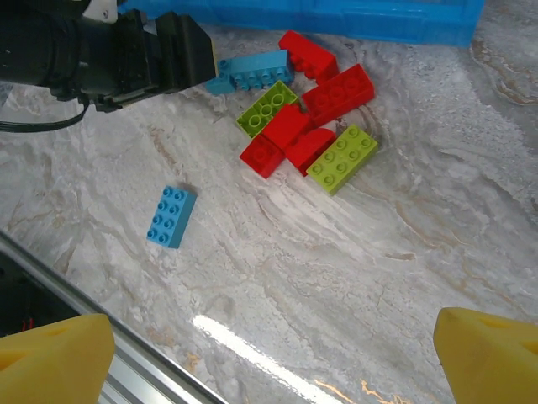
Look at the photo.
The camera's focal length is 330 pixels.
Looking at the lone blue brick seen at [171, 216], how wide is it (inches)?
About 1.5 inches
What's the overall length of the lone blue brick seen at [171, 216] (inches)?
About 2.5 inches
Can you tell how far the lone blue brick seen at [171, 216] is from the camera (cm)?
About 35.5 centimetres
